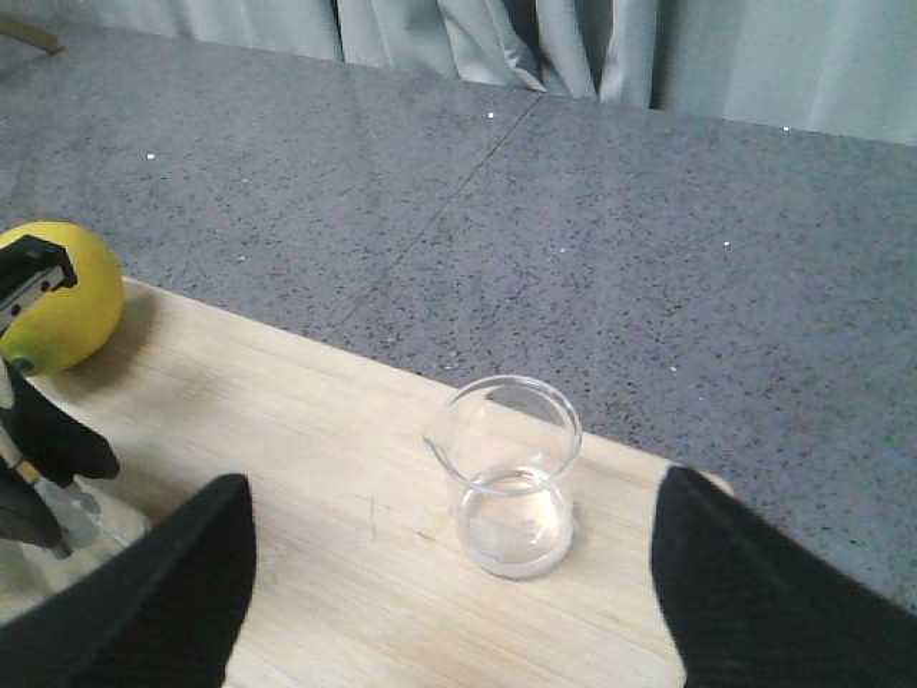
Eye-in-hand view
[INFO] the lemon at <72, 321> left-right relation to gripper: left
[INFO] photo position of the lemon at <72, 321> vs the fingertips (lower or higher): higher
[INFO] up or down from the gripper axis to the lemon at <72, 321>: down
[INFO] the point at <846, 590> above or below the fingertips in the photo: below
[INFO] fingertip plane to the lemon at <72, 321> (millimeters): 212
